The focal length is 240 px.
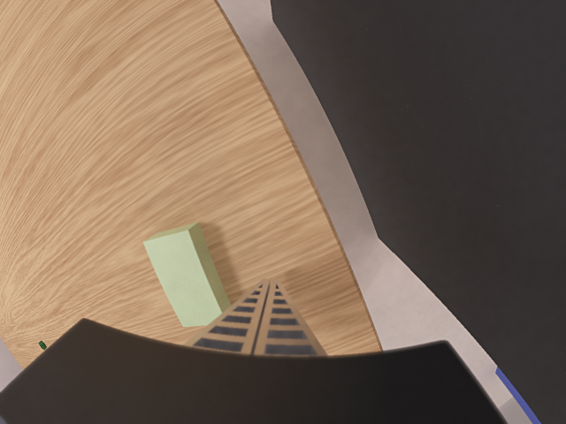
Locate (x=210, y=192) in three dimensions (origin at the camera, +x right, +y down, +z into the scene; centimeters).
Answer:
(-3.9, -1.1, 12.2)

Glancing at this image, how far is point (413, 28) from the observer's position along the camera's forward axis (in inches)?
8.15

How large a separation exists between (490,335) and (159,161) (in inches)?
22.39

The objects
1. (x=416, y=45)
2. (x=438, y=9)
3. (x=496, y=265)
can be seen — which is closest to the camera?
(x=438, y=9)

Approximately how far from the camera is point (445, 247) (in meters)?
0.41

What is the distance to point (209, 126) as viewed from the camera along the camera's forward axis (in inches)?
4.49

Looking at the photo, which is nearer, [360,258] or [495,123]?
[495,123]

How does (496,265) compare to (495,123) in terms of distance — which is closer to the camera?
(495,123)

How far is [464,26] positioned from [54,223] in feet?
1.38

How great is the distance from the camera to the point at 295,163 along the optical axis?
0.12 meters

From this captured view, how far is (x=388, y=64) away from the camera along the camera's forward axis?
0.32m

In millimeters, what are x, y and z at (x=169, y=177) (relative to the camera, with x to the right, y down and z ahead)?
(-63, -19, 121)

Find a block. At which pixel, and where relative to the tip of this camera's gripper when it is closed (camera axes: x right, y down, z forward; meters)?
[187,274], offset (-0.045, -0.008, -0.003)

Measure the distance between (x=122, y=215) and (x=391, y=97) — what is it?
0.45 meters

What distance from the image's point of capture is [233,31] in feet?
0.33

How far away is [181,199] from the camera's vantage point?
123mm

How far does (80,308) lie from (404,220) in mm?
707

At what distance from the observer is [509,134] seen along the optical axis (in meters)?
0.15
